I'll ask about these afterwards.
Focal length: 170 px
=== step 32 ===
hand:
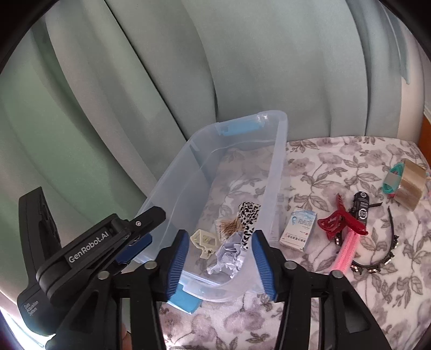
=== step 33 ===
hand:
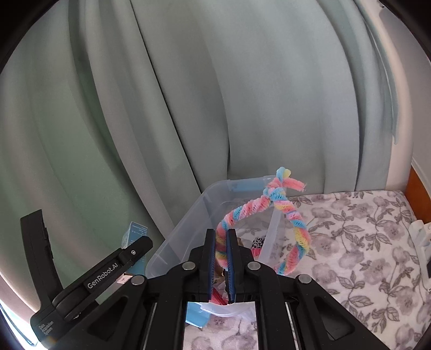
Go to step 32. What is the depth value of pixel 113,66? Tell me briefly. The distance from the camera to pixel 113,66 is 21.3 centimeters.
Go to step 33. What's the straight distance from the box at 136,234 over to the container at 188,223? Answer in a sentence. A straight line from the box at 136,234 to the container at 188,223 would be 16.7 centimeters long.
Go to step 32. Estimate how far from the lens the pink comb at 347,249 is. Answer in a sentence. The estimated depth of the pink comb at 347,249 from the camera is 17.6 centimeters.
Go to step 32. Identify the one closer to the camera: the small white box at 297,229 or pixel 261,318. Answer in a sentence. Between the small white box at 297,229 and pixel 261,318, the one more in the foreground is pixel 261,318.
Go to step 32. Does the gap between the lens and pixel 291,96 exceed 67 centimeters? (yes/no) no
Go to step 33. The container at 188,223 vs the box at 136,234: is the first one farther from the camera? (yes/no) yes
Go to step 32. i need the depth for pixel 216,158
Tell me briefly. Pixel 216,158 sits 40.7 centimeters from the camera.
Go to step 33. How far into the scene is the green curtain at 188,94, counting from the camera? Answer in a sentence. The distance from the camera to the green curtain at 188,94 comes out to 36.2 centimeters.
